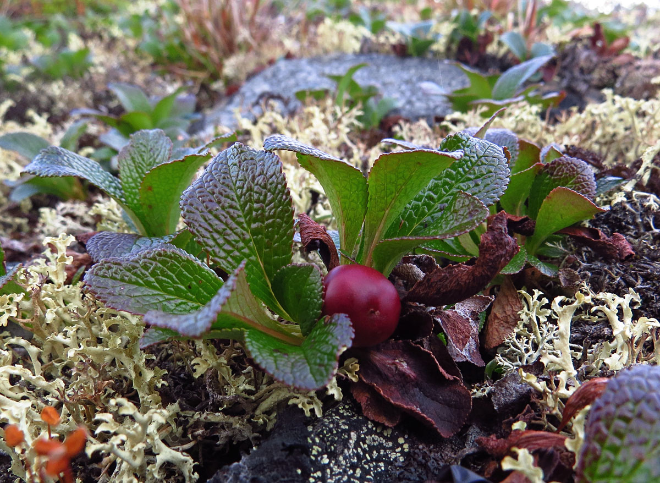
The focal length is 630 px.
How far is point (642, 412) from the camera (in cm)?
6.2
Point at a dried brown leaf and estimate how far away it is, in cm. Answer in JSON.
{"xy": [502, 314], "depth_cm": 9.3}
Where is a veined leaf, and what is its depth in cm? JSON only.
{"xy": [244, 217], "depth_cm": 8.2}
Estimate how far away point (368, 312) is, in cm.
7.7
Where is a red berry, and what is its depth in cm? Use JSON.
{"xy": [363, 302], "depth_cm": 7.7}
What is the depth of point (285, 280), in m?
0.08
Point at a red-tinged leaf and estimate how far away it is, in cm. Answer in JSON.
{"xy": [416, 385], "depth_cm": 8.0}
